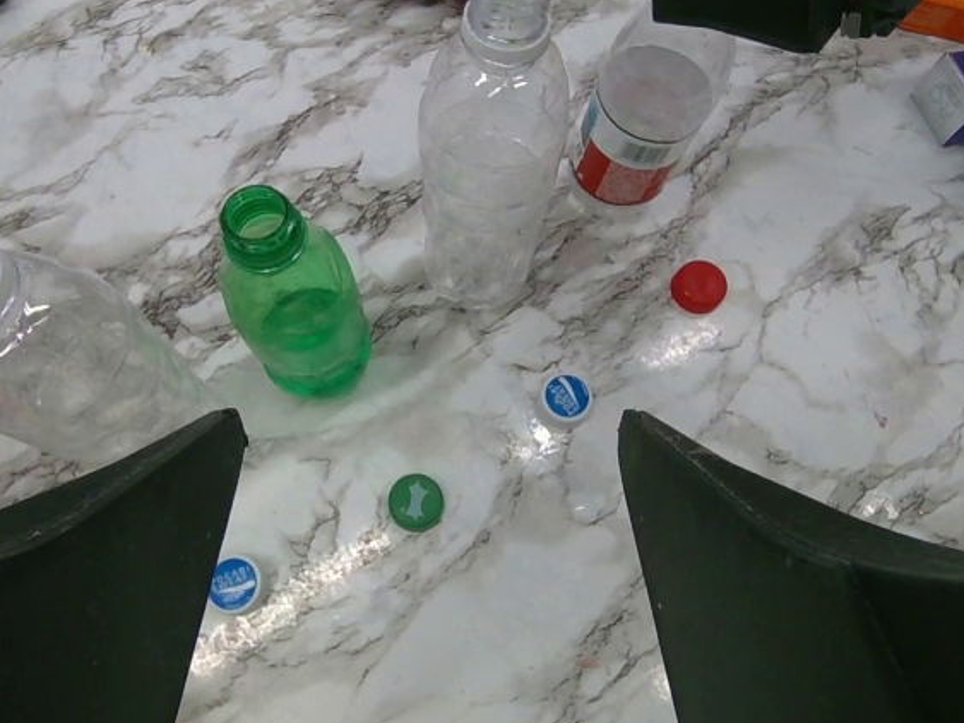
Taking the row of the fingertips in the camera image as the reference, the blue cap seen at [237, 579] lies below it.
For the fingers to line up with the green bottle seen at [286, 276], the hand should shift 6 centimeters left.
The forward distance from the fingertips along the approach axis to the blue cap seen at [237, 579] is 4 centimeters.
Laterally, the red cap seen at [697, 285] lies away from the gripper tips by 15 centimeters right.
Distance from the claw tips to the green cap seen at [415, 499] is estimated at 21 centimeters.
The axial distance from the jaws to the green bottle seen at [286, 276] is 11 centimeters.
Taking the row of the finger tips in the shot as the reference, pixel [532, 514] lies below it.
